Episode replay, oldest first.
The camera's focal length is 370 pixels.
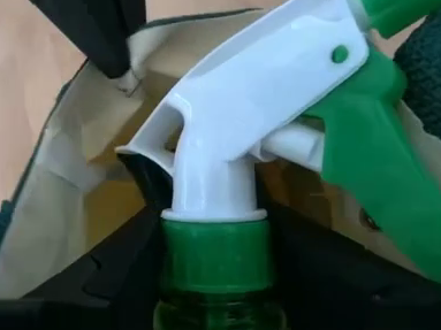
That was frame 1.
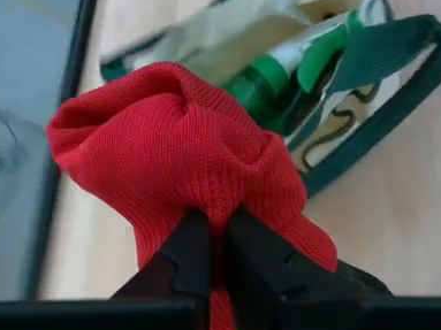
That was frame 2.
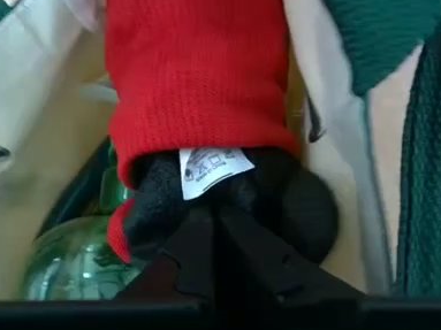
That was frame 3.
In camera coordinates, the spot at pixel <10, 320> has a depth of 0.034 m.
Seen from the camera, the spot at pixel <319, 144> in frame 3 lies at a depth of 0.119 m.
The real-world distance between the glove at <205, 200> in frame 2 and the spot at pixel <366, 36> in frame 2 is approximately 0.145 m.
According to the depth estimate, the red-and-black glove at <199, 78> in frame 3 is 0.109 m from the camera.
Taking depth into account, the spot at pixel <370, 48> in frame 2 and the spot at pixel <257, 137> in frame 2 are 0.122 m apart.
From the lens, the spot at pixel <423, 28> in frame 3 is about 0.111 m away.
